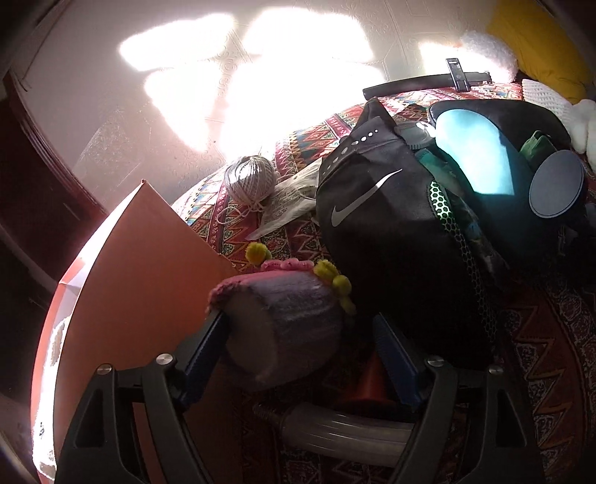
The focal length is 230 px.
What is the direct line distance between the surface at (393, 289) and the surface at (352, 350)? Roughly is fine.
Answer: around 51 mm
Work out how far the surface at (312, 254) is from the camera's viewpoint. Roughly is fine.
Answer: around 198 mm
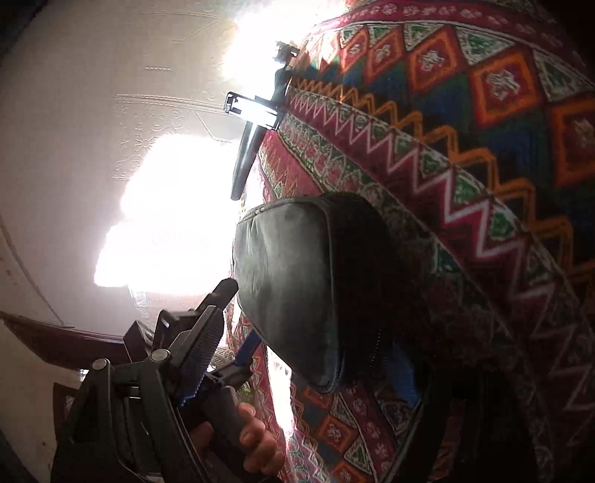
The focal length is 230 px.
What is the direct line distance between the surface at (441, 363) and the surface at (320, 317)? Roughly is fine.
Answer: around 53 mm
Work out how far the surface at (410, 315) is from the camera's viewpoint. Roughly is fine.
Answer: around 81 mm
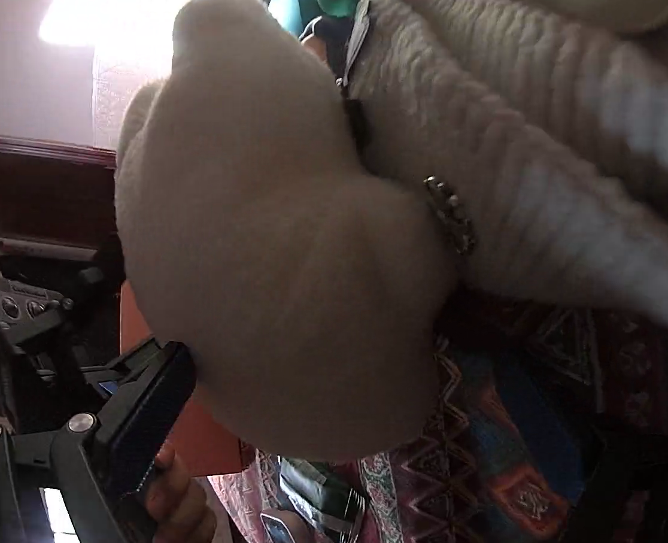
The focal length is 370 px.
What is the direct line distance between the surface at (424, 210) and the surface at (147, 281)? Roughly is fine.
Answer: around 86 mm
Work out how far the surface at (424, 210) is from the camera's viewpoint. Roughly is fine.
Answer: around 94 mm
